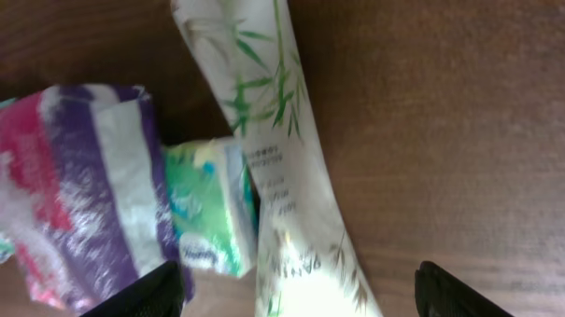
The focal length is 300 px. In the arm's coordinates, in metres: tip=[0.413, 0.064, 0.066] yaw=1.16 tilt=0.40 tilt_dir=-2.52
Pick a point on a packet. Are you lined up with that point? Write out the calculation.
Packet: pixel (314, 299)
Spot straight below the gripper: (331, 222)
Offset right in the image ≈ -0.003 m
Offset up in the image ≈ -0.030 m
Image right, in the arm's axes = (cos(yaw), sin(yaw)) = (cos(1.16), sin(1.16)) = (0.399, 0.917)
Image up, in the arm's axes = (-sin(yaw), cos(yaw)) = (-0.917, 0.399)
Move = offset right × image right + offset up × image up = -0.003 × (0.399, 0.917) + (-0.030) × (-0.917, 0.399) = (0.026, -0.015) m
Goal = tip + move = (0.413, 0.064) + (0.026, -0.015) = (0.439, 0.049) m
Distance to move = √(0.026² + (-0.015)²) = 0.030 m
Lined up (within 0.02 m)? 0.030 ≥ 0.02, so no
